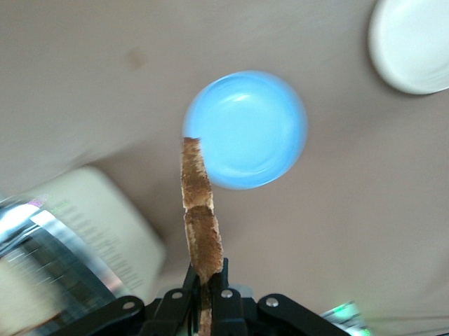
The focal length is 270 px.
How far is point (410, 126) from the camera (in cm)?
48.8
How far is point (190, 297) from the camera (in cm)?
12.0
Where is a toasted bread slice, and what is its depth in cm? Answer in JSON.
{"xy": [199, 211], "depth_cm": 14.0}
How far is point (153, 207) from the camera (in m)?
0.527
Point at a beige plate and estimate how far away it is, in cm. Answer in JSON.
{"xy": [414, 42], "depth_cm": 43.8}
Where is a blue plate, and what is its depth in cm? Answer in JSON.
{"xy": [245, 129], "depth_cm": 48.1}
